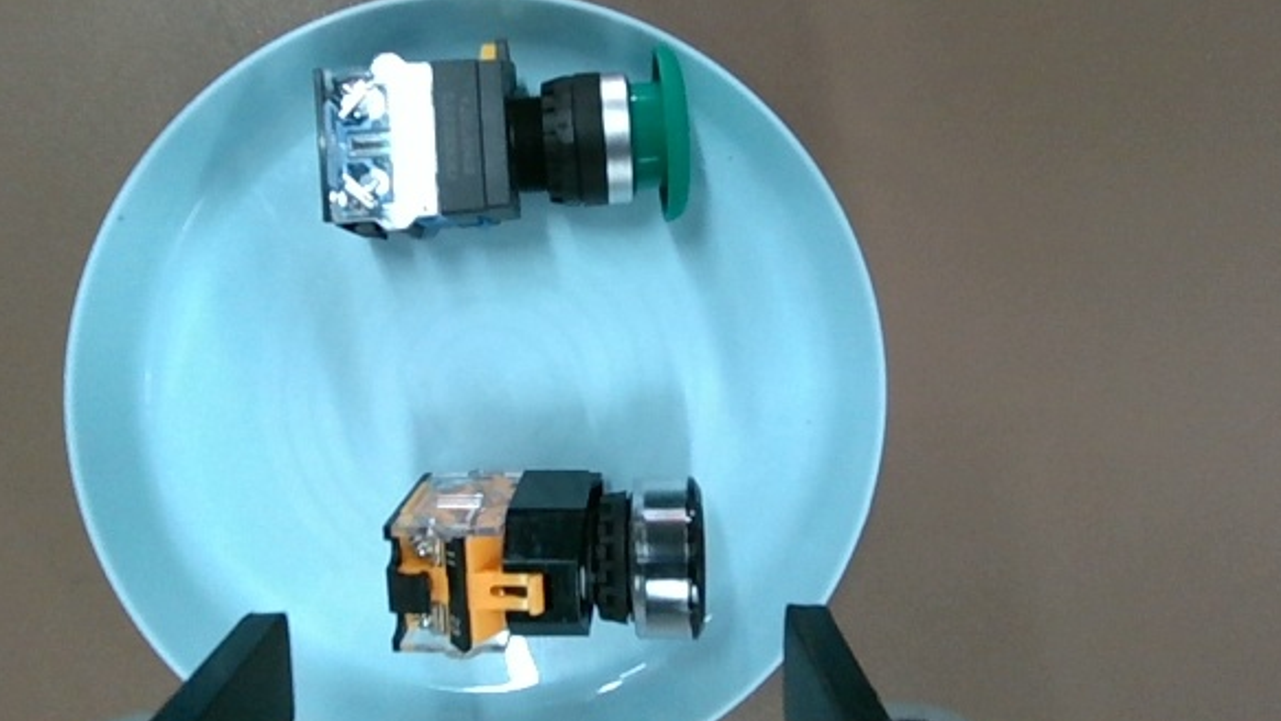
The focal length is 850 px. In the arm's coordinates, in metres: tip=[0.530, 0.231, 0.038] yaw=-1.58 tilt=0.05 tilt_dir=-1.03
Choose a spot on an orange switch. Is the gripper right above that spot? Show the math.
Orange switch: at (543, 563)
Spot straight below the gripper: (543, 605)
Error right in the image ≈ 0.001 m
Error up in the image ≈ 0.009 m
Image right, in the arm's axes = (cos(yaw), sin(yaw)) = (cos(-1.58), sin(-1.58)) = (-0.009, -1.000)
Image up, in the arm's axes = (-sin(yaw), cos(yaw)) = (1.000, -0.009)
Move = error right × image right + error up × image up = 0.001 × (-0.009, -1.000) + 0.009 × (1.000, -0.009) = (0.009, -0.001) m
New position = tip + move = (0.530, 0.231) + (0.009, -0.001) = (0.539, 0.230) m
Distance to move = √(0.009² + (-0.001)²) = 0.009 m
Lined up (within 0.02 m)? 0.009 < 0.02, so yes
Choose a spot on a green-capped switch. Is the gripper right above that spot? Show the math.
Green-capped switch: at (499, 139)
Spot straight below the gripper: (543, 605)
Error right in the image ≈ -0.007 m
Error up in the image ≈ 0.096 m
Image right, in the arm's axes = (cos(yaw), sin(yaw)) = (cos(-1.58), sin(-1.58)) = (-0.009, -1.000)
Image up, in the arm's axes = (-sin(yaw), cos(yaw)) = (1.000, -0.009)
Move = error right × image right + error up × image up = -0.007 × (-0.009, -1.000) + 0.096 × (1.000, -0.009) = (0.096, 0.006) m
New position = tip + move = (0.530, 0.231) + (0.096, 0.006) = (0.626, 0.237) m
Distance to move = √(0.096² + 0.006²) = 0.096 m
Lined up (within 0.02 m)? 0.096 ≥ 0.02, so no
